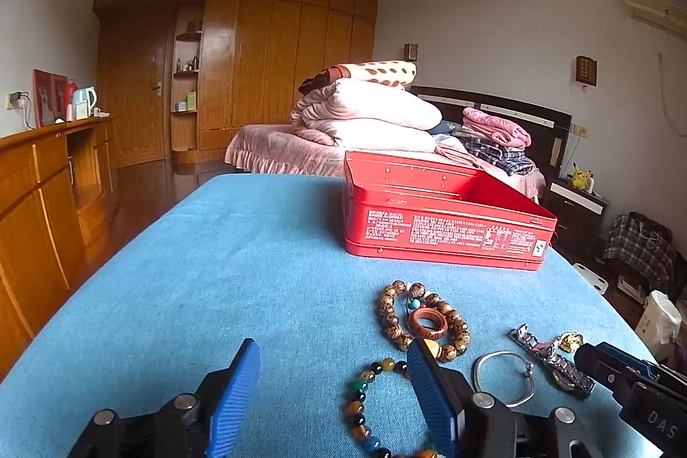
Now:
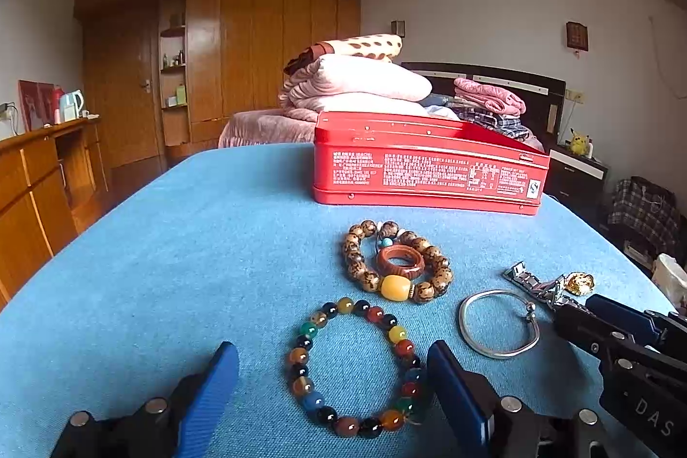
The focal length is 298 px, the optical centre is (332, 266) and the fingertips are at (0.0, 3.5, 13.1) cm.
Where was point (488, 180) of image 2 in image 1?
[500, 241]
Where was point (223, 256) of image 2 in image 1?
[270, 307]
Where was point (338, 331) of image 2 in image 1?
[383, 385]
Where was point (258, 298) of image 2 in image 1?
[311, 354]
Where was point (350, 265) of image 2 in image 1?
[389, 327]
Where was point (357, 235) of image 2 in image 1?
[391, 295]
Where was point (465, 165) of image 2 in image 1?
[483, 228]
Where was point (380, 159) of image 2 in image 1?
[410, 220]
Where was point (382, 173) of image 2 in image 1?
[410, 232]
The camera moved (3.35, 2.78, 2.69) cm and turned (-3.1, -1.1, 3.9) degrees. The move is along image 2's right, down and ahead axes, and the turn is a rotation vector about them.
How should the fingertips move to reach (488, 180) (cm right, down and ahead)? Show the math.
In image 1: (500, 241)
Lens distortion: too large to triangulate
Depth by eye ≈ 24.8 cm
Right of the camera ≈ 14.8 cm
Down from the camera ≈ -8.1 cm
From the fingertips = (right, down, depth) - fingertips = (14.8, -8.1, 24.8) - (0.0, 3.5, 13.1) = (14.8, -11.6, 11.7) cm
Between the fingers? no
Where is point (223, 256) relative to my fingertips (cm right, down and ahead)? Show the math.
In image 1: (270, 307)
Lens distortion: too large to triangulate
Depth by eye ≈ 18.8 cm
Right of the camera ≈ -7.3 cm
Down from the camera ≈ -0.6 cm
From the fingertips = (right, down, depth) - fingertips = (-7.3, -0.6, 18.8) - (0.0, 3.5, 13.1) = (-7.3, -4.1, 5.7) cm
Between the fingers? no
